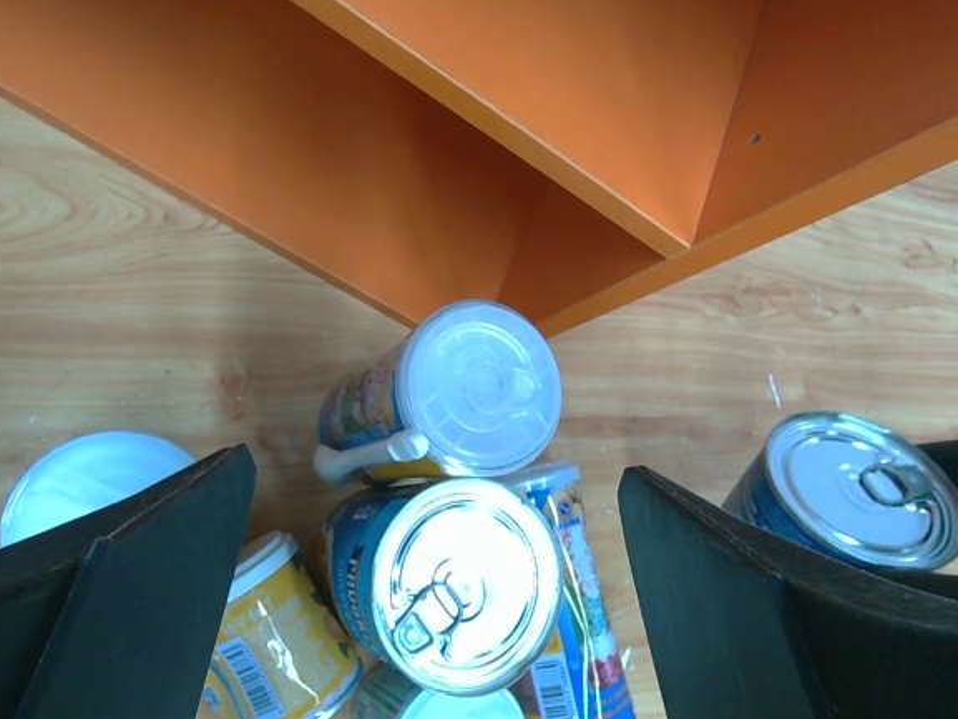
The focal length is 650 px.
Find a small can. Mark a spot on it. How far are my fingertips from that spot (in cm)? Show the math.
Where the fingertips would meet: pixel (433, 470), depth ≈ 14.9 cm
Small can: pixel (444, 570), depth ≈ 25.8 cm
Ahead = object depth - fingertip depth = 25.8 - 14.9 = 10.9 cm
Right of the fingertips ≈ 0.4 cm
Down from the fingertips ≈ 5.3 cm
Straight-line distance = sqrt(ahead^2 + right^2 + down^2) = sqrt(10.9^2 + 0.4^2 + 5.3^2) = 12.1 cm
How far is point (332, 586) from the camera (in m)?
0.292
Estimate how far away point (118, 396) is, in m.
0.319
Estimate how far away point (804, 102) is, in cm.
21.1
